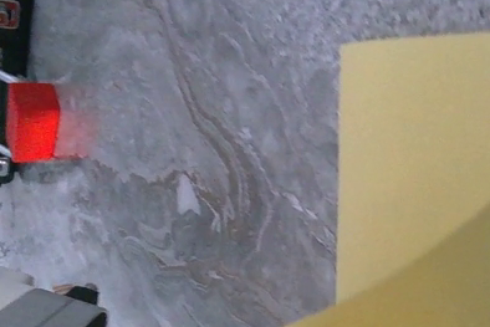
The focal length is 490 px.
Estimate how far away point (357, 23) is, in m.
0.12
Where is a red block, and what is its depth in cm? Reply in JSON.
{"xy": [34, 108], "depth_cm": 35.7}
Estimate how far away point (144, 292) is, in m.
0.27
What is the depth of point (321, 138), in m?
0.14
